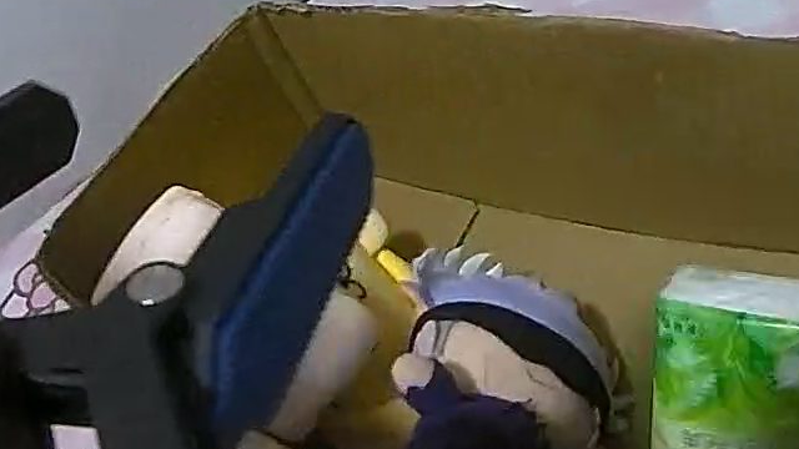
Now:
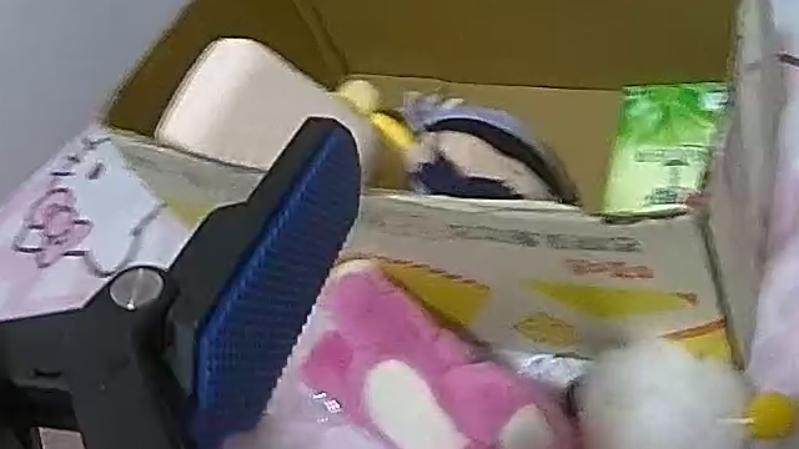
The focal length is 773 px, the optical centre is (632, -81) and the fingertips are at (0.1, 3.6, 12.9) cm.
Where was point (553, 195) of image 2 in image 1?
[595, 409]
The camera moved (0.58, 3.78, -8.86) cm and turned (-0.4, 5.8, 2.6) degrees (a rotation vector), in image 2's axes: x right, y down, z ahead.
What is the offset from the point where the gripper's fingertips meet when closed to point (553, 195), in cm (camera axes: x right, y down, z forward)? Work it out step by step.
In image 1: (595, 409)
Lens distortion: too large to triangulate
Depth by eye ≈ 28.5 cm
Right of the camera ≈ -3.1 cm
Down from the camera ≈ 10.7 cm
Offset = (right, down, depth) - fingertips = (-3.1, 10.7, 28.5) - (0.1, 3.6, 12.9) = (-3.2, 7.1, 15.6) cm
Is that point where the fingertips would close? no
